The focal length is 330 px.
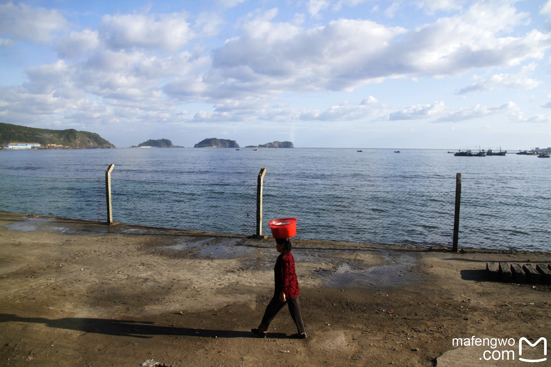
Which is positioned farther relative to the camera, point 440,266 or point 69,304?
point 440,266

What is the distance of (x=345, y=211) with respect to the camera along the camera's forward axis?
773 inches

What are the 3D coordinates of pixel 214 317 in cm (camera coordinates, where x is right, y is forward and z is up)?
(-94, 509, -209)

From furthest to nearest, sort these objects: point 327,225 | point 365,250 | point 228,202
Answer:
point 228,202
point 327,225
point 365,250

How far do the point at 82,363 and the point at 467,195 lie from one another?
1143 inches

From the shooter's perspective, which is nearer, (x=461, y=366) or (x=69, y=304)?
(x=461, y=366)

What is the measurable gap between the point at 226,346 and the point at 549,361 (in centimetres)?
401

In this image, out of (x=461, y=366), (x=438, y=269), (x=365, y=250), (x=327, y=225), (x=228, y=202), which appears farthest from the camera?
(x=228, y=202)

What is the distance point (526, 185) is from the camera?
127ft

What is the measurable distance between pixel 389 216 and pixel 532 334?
14244 millimetres

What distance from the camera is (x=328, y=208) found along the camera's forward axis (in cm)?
2028

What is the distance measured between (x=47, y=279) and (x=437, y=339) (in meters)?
7.03

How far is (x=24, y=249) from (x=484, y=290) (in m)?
10.6

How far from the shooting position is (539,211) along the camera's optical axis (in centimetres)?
2061

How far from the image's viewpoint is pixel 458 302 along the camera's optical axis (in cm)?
569

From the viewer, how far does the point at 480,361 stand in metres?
4.02

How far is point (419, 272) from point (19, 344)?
23.2 ft

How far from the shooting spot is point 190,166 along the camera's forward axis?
228 feet

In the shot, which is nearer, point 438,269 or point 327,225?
point 438,269

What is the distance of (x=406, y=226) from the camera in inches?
642

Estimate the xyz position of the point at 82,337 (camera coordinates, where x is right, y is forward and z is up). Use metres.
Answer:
(-2.63, 4.45, -2.10)

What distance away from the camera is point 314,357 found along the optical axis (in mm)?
4078

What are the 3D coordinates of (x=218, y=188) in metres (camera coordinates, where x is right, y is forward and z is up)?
(-5.19, 29.98, -0.44)
